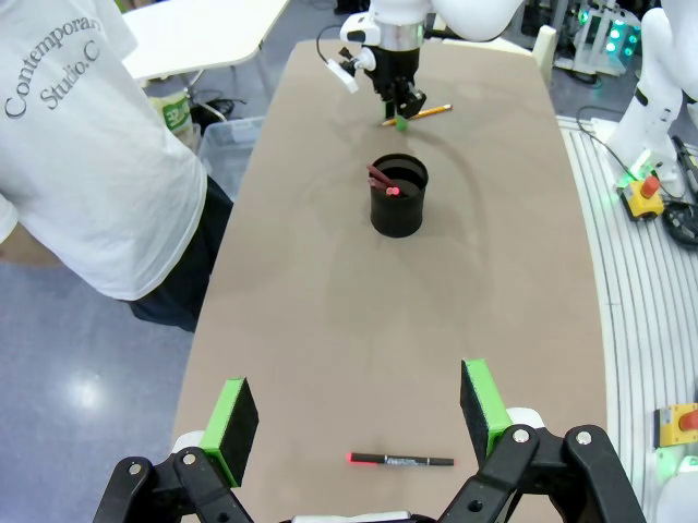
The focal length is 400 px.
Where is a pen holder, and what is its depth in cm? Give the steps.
Position in the image: (396, 215)
Opposite edges: (392, 237), (403, 154)
Span in the image = sqrt((403 - 392)**2 + (237 - 154)**2) = 84 px
Actual span ~ 12.5 cm
Distance from the camera = focal length * actual span / span in the image = 400 * 12.5 / 84 = 59.5 cm
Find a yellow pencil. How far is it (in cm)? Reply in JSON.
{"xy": [444, 108], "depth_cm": 72.1}
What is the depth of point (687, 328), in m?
0.613
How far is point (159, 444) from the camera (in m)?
1.340
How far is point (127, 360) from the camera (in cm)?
150.7
